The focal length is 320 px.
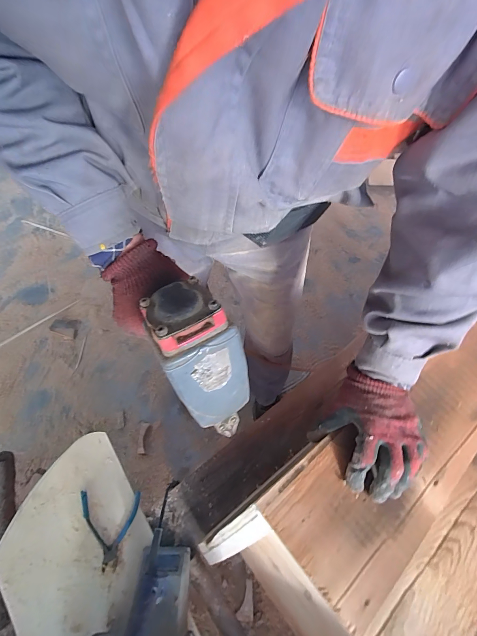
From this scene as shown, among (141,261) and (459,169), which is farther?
(141,261)

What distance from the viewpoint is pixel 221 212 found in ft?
0.97

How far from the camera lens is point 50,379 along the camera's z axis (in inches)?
48.02

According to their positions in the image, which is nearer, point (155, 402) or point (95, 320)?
point (155, 402)

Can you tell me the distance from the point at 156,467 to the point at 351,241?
1.36 m

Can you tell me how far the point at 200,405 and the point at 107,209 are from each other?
225mm

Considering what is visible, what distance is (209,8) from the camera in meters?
0.14

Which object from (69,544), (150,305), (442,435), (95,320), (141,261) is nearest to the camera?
(150,305)

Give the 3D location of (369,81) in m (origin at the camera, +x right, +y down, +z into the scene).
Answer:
(0.078, -0.140, 0.188)

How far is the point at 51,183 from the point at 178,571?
1.957ft

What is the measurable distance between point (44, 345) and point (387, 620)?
1.34 meters

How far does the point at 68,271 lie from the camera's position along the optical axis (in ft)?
4.71

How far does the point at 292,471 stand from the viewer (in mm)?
409

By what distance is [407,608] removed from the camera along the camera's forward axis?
0.35 metres

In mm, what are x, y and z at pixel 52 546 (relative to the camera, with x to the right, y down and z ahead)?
(-327, 402, 557)

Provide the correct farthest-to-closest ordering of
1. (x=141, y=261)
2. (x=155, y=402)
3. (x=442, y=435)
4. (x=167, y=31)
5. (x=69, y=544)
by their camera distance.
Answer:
(x=155, y=402) → (x=69, y=544) → (x=442, y=435) → (x=141, y=261) → (x=167, y=31)

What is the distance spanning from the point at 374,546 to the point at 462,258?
34.2cm

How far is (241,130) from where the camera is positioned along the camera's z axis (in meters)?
0.24

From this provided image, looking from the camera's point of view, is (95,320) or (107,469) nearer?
(107,469)

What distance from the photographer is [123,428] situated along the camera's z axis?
1.16m

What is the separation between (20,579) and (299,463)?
534mm

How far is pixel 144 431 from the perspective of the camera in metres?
1.16

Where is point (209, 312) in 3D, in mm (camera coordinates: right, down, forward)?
(-24, -5, 262)
